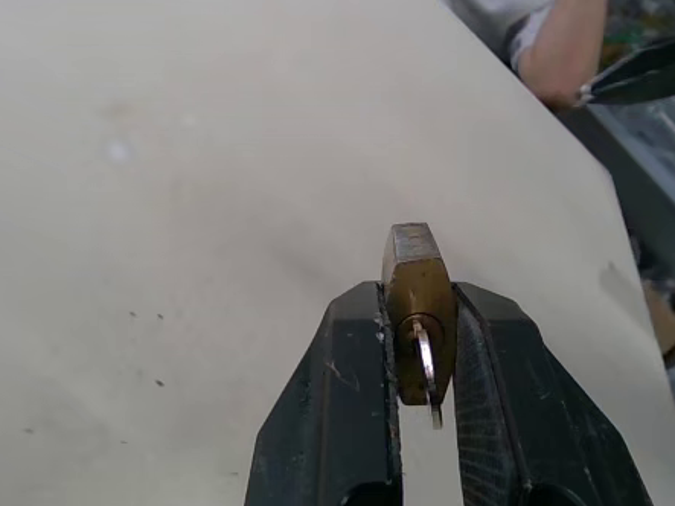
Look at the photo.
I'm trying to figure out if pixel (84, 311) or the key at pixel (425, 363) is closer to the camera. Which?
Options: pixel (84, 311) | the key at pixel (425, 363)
the key at pixel (425, 363)
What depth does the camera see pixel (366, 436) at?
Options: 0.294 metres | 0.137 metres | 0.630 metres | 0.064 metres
0.064 metres
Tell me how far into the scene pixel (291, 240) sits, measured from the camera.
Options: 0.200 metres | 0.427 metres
0.200 metres
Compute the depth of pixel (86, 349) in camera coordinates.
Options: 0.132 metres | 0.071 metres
0.132 metres
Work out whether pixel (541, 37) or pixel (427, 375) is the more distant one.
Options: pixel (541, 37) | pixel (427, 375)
pixel (541, 37)
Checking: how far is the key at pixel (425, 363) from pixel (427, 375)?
0.002 metres.
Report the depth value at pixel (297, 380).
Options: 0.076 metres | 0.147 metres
0.076 metres
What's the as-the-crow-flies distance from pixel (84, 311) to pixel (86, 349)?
0.010 metres.
